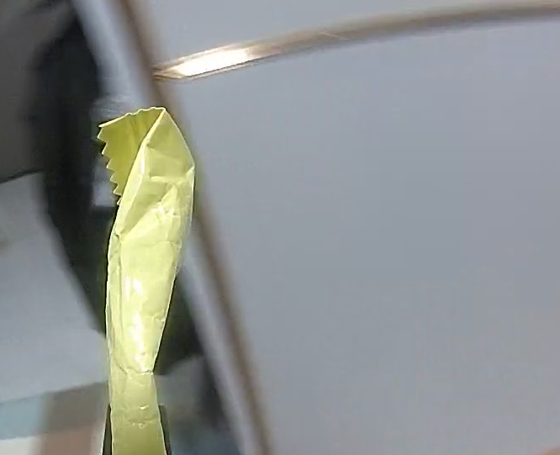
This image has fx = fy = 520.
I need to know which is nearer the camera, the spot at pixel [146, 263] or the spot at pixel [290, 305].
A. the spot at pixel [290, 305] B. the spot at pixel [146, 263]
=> B
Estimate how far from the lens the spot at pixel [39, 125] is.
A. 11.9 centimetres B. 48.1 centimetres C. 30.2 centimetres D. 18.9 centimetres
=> B
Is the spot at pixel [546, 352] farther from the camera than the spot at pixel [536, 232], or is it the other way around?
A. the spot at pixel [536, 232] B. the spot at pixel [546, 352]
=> B
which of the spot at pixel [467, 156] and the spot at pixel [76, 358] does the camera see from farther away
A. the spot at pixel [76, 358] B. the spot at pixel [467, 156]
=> A
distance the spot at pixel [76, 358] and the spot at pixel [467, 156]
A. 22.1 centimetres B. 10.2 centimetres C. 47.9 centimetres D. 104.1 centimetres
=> D
